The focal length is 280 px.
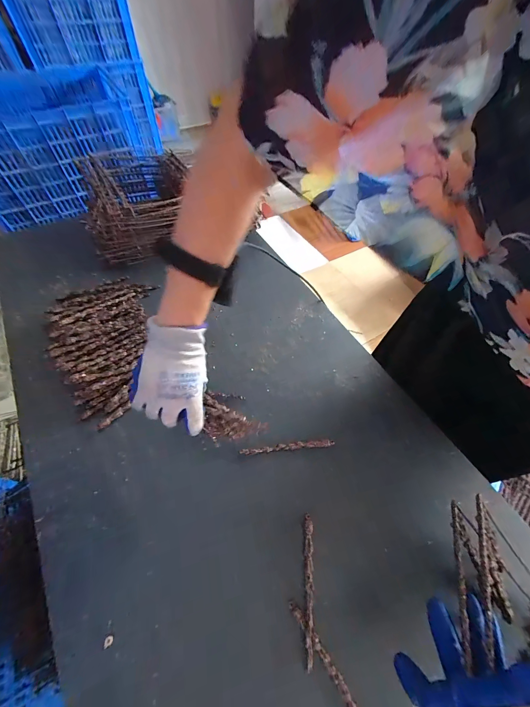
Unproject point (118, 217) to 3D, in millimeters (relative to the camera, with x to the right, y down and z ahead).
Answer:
(-294, -274, 568)

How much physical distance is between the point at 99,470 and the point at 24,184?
45.84 inches

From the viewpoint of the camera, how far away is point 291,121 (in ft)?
0.73

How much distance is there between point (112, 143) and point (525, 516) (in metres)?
2.08

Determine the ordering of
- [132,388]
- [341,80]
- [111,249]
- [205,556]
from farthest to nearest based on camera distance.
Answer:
[111,249], [132,388], [205,556], [341,80]

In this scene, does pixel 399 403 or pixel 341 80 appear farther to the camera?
pixel 399 403

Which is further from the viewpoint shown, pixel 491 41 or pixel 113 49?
pixel 113 49

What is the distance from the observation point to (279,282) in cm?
69.7

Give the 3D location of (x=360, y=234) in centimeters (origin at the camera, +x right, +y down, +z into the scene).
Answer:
(10.9, -13.5, 31.6)

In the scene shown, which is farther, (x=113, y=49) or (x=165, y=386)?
(x=113, y=49)

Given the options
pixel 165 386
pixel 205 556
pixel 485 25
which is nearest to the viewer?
pixel 485 25

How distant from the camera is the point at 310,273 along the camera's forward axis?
1.71 metres

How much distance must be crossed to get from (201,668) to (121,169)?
1533 mm

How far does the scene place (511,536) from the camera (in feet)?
1.29

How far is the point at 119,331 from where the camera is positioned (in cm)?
50.5

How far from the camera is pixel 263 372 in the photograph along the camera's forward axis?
1.735 feet

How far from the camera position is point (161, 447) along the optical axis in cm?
45.3

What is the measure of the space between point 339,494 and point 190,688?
0.29 metres

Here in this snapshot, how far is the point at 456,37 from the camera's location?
0.498 feet

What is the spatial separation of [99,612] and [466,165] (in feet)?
1.92

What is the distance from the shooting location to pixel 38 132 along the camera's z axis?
3.068ft

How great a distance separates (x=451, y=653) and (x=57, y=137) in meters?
1.52

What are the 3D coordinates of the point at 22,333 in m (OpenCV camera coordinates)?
(-0.456, -0.038, 0.535)
